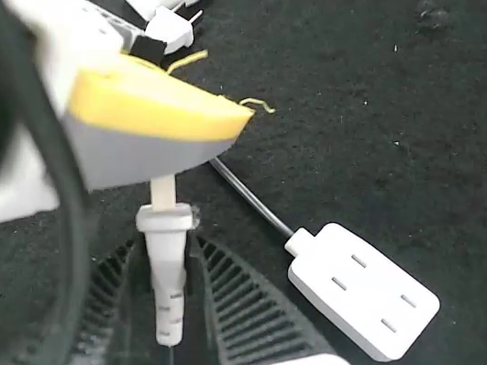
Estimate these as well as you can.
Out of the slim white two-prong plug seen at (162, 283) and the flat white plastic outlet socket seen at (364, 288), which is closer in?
slim white two-prong plug
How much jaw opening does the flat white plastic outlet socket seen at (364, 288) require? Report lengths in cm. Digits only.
3.1
